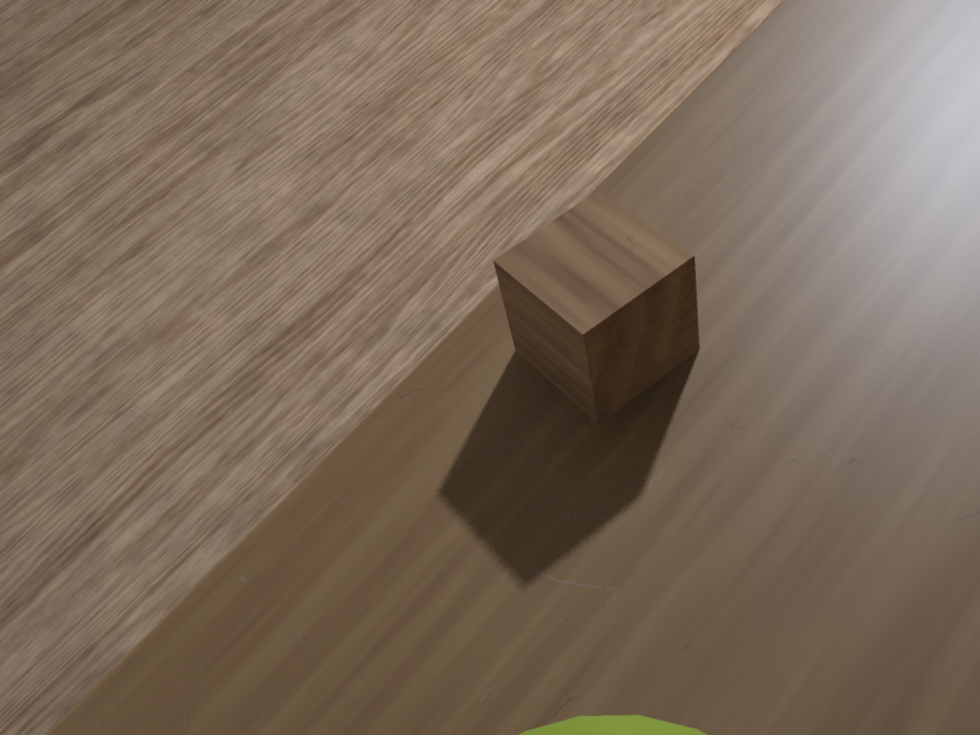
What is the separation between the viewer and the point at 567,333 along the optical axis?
8.32 inches

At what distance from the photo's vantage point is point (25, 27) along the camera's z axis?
200.8 cm

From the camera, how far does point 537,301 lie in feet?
0.705

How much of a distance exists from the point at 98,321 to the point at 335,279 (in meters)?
0.323

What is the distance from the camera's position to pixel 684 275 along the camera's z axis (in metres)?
0.215

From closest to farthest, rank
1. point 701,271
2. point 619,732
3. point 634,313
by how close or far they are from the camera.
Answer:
point 619,732
point 634,313
point 701,271

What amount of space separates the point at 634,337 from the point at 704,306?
0.105 feet

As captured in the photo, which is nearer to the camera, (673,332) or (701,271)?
(673,332)

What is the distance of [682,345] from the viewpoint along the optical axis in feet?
0.752

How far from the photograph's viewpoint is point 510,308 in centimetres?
23.0

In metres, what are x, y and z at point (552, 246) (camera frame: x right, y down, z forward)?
(0.012, -0.024, 0.221)

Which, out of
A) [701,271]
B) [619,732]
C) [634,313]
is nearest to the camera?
[619,732]

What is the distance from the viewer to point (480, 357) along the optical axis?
0.244 metres

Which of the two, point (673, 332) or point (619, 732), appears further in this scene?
point (673, 332)

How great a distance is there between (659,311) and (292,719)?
10.2 centimetres

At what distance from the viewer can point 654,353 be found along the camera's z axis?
0.224 metres

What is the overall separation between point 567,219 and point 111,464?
1.187 metres

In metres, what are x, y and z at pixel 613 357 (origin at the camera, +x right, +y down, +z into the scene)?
(0.024, -0.002, 0.216)

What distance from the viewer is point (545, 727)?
14.5cm

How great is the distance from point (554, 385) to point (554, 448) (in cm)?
1.6

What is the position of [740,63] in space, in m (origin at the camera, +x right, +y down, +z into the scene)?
(0.066, -0.080, 0.293)

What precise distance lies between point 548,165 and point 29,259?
746mm
